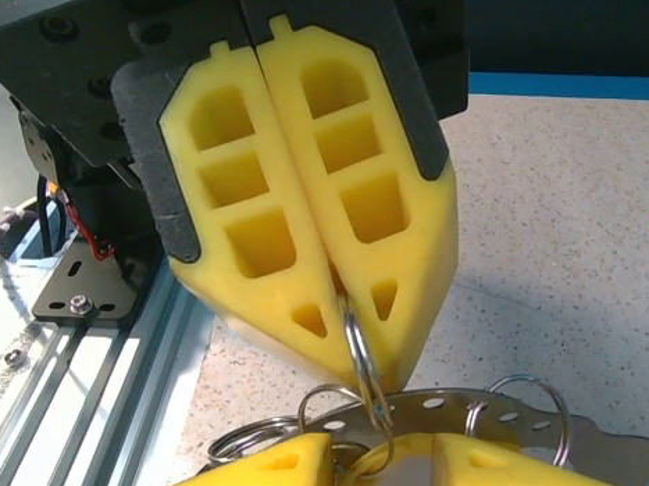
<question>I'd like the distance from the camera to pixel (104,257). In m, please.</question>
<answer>Around 0.411 m.</answer>
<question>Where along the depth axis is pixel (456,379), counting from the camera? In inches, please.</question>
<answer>13.3 in or so.</answer>
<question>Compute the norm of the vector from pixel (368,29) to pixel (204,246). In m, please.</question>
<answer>0.048 m or so.</answer>
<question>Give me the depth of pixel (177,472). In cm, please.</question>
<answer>Roughly 30.5 cm.</answer>
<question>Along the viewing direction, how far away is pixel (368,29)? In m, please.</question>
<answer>It's 0.098 m away.</answer>
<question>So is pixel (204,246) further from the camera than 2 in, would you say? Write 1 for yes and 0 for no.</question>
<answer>1</answer>
